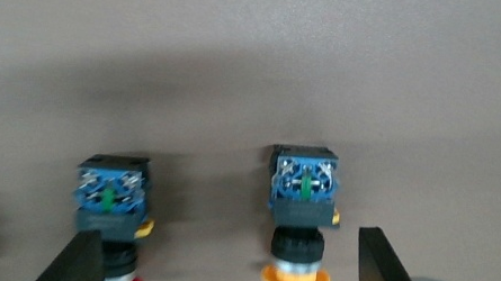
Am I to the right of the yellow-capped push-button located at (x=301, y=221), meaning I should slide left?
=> no
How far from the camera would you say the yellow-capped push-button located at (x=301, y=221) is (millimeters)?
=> 227 mm
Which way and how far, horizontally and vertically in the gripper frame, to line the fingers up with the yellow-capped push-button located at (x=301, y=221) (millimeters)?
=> 33 mm right; 23 mm down
